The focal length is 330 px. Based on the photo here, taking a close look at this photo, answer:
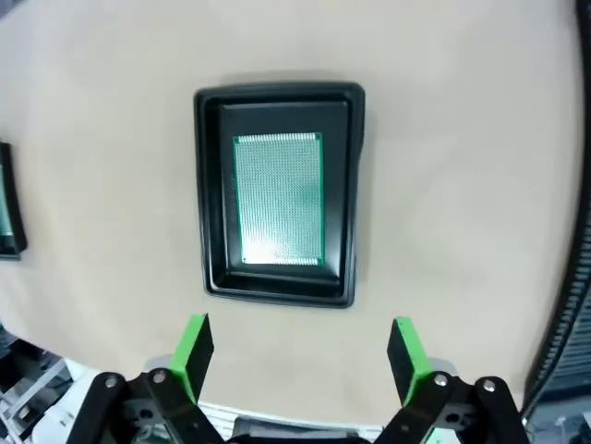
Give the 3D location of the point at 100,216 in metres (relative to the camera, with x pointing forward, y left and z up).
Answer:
(0.344, 0.230, 0.018)

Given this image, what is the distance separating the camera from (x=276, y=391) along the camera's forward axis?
36.8 centimetres

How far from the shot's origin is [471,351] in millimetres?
305

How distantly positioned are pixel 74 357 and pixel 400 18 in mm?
646

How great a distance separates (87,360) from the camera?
0.436 metres

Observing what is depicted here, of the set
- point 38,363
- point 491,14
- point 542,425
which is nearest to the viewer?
point 491,14

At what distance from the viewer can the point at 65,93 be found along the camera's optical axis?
0.307 m

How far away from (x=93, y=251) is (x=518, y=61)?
503 mm

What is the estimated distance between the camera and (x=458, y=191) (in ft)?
0.860

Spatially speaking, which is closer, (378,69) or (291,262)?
(378,69)

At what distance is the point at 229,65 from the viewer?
267 millimetres

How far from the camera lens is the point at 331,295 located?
291 mm

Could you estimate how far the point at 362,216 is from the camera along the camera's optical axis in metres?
0.286

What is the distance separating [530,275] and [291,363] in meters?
0.273

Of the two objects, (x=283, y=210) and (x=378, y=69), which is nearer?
(x=378, y=69)

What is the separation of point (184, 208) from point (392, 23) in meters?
0.260

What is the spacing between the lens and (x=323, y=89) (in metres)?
0.236

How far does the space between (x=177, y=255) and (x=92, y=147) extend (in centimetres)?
16.2

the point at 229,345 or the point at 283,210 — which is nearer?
the point at 283,210

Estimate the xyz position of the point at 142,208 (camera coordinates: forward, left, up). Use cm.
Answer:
(32.8, 16.3, 2.5)

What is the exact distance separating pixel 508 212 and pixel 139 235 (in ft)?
1.233

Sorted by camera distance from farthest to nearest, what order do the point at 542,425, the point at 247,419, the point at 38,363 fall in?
the point at 38,363
the point at 247,419
the point at 542,425

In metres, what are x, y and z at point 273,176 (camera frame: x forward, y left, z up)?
(0.290, 0.019, 0.050)
